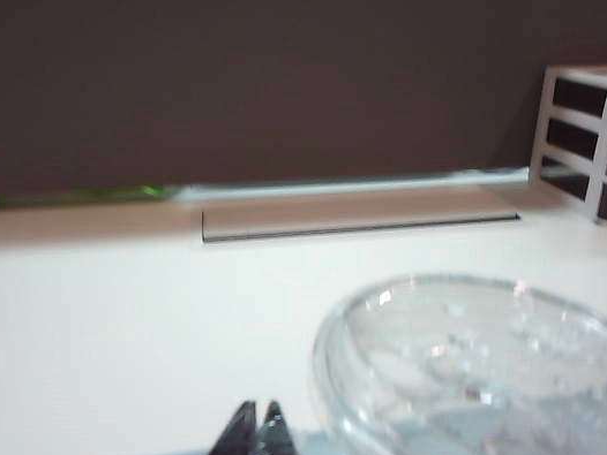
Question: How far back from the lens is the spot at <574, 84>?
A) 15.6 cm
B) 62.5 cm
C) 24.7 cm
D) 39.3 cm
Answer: B

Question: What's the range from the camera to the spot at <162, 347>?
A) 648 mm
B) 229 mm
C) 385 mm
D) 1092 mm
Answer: C

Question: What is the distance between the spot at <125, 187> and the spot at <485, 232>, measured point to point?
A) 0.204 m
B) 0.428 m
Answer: B

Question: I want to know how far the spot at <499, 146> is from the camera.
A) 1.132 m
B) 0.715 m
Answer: B

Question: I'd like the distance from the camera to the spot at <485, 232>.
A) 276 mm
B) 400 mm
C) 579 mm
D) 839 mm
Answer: C

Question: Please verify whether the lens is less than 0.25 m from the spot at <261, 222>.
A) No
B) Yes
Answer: A

